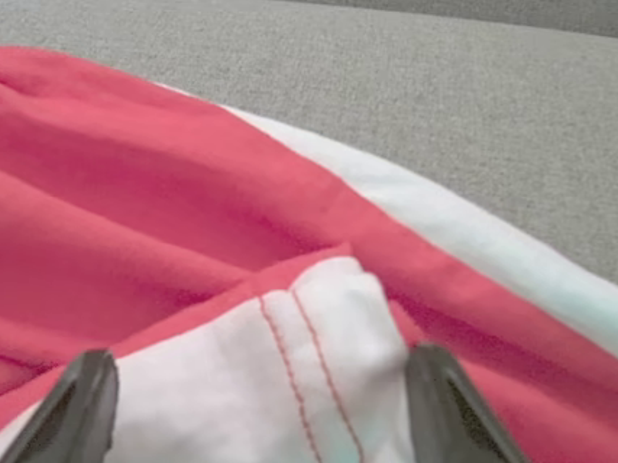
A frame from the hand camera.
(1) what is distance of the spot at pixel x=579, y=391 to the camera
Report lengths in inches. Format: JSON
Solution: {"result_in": 5.1}
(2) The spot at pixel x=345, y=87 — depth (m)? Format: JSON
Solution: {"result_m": 0.261}
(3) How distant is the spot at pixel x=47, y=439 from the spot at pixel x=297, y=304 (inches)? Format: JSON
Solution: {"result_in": 1.8}
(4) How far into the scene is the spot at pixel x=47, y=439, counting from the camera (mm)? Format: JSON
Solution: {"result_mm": 86}
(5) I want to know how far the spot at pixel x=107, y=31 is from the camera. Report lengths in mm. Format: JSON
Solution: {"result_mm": 287}
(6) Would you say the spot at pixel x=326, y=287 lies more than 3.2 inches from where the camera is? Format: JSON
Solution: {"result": true}
